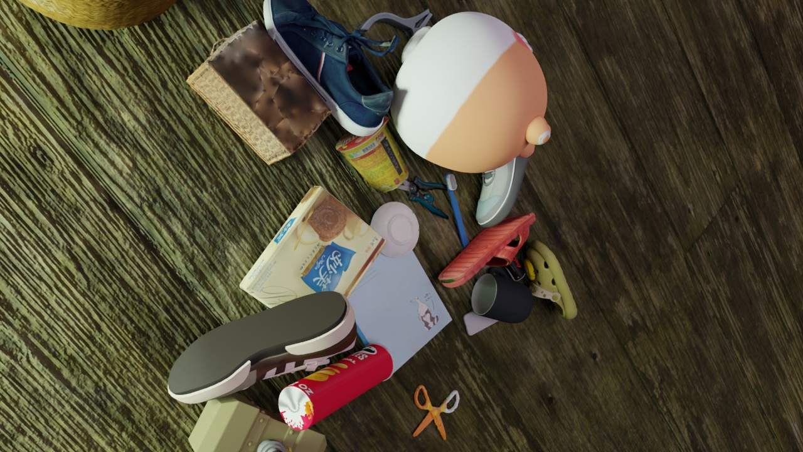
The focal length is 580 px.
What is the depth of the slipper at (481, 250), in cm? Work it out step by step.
Edge pixels: (438, 276), (529, 232)
Physical span parallel to the image plane ≈ 19.7 cm
Span in pixels = √((529 - 438)² + (276 - 232)²) = 101 px
Depth = focal length × physical span / span in pixels = 580 × 19.7 / 101 = 113.1 cm
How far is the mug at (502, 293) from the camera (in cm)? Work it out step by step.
Edge pixels: (473, 289), (532, 306)
Physical span parallel to the image plane ≈ 12.5 cm
Span in pixels = √((532 - 473)² + (306 - 289)²) = 61 px
Depth = focal length × physical span / span in pixels = 580 × 12.5 / 61 = 118.9 cm
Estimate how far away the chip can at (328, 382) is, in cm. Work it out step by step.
Edge pixels: (282, 417), (387, 350)
Physical span parallel to the image plane ≈ 20.1 cm
Span in pixels = √((387 - 282)² + (417 - 350)²) = 125 px
Depth = focal length × physical span / span in pixels = 580 × 20.1 / 125 = 93.3 cm
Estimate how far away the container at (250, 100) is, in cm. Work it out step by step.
Edge pixels: (214, 44), (307, 140)
Physical span parallel to the image plane ≈ 20.8 cm
Span in pixels = √((307 - 214)² + (140 - 44)²) = 134 px
Depth = focal length × physical span / span in pixels = 580 × 20.8 / 134 = 90.0 cm
